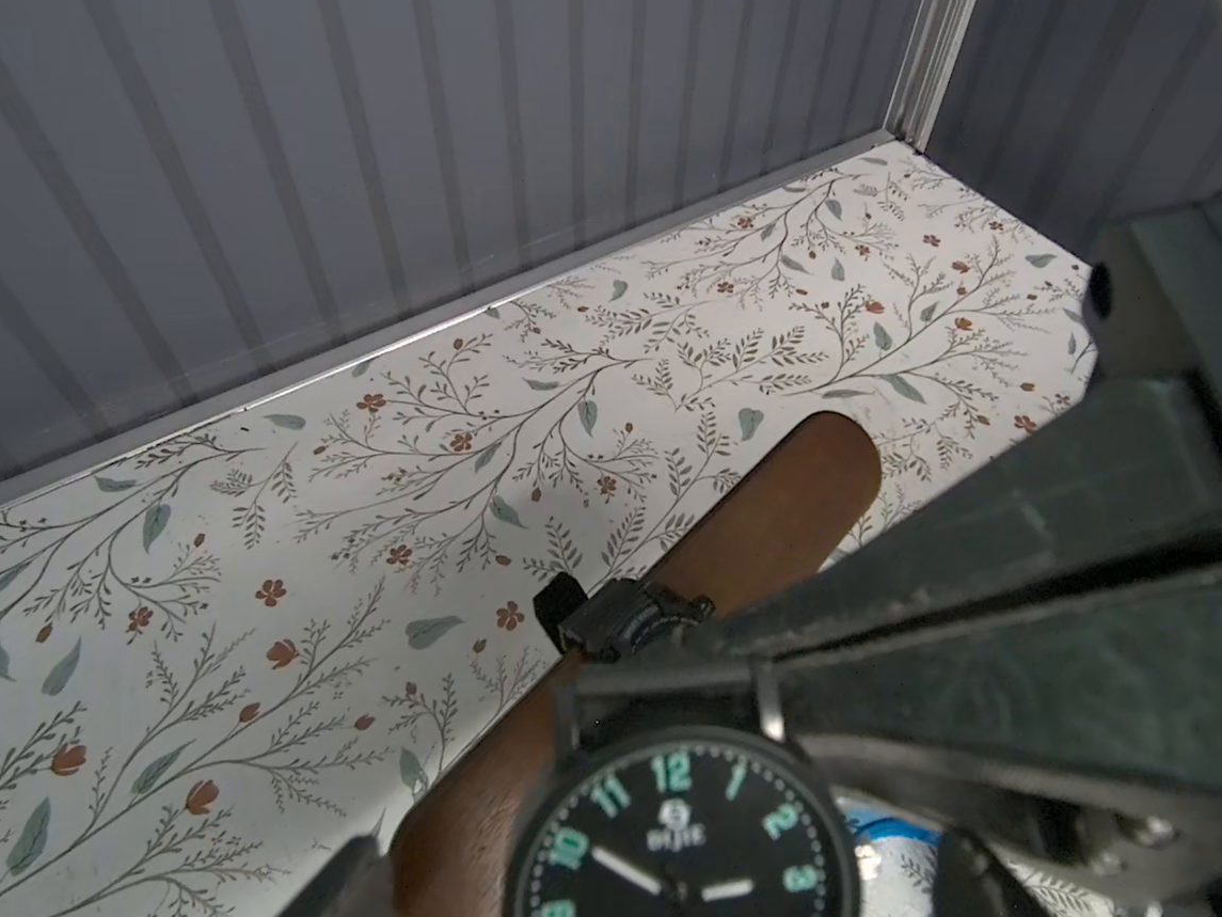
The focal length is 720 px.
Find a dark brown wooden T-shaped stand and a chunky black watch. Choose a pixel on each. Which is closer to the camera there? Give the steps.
Dark brown wooden T-shaped stand: pixel (765, 536), depth ≈ 28.4 cm
Chunky black watch: pixel (680, 879), depth ≈ 7.7 cm
Comparison: 7.7 < 28.4
Answer: chunky black watch
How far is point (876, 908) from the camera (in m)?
0.344
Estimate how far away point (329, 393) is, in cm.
51.3
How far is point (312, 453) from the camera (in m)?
0.483
